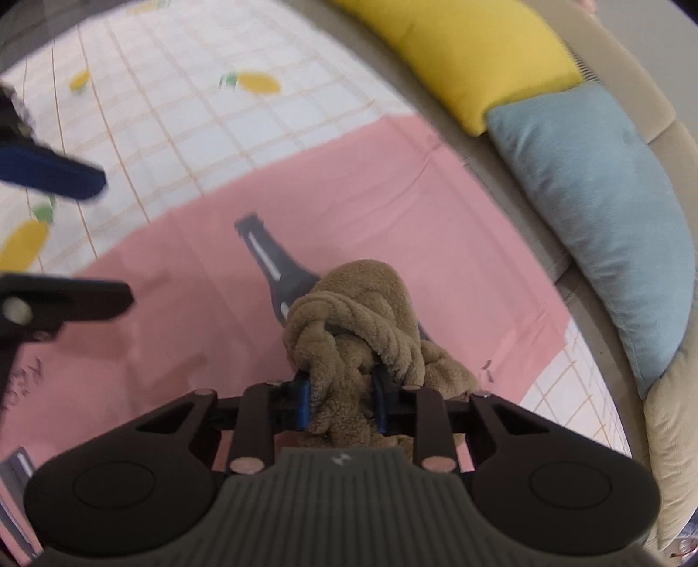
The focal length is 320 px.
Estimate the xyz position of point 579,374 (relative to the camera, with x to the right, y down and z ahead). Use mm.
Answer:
(259, 88, 286)

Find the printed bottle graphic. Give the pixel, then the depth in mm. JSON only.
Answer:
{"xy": [279, 266], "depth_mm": 232}

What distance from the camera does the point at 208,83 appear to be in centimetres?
26.8

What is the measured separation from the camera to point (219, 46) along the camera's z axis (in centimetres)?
29.0

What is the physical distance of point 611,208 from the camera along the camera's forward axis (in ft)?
0.868

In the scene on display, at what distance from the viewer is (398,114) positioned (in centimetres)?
31.8

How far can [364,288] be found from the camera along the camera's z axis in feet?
0.496

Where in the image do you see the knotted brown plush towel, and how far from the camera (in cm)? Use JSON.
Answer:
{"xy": [361, 322], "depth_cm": 12.9}

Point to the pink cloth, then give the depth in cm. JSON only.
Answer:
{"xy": [183, 279], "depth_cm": 20.9}

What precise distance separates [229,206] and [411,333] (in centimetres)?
17.1

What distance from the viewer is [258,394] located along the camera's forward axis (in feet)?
0.295

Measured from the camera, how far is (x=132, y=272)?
0.652ft

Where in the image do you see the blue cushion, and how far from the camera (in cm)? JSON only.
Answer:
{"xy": [598, 192], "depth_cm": 26.7}

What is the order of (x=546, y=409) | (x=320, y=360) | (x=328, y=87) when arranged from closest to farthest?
(x=320, y=360), (x=546, y=409), (x=328, y=87)

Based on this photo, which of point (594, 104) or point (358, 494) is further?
point (594, 104)

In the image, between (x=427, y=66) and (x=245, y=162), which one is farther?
(x=427, y=66)

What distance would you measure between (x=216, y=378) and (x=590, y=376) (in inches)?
15.04

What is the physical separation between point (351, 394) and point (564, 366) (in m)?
0.281

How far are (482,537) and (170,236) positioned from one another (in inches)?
9.69

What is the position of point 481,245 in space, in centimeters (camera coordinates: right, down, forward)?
(13.0, -4.7, 29.2)

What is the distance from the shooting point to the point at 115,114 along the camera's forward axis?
0.751 ft
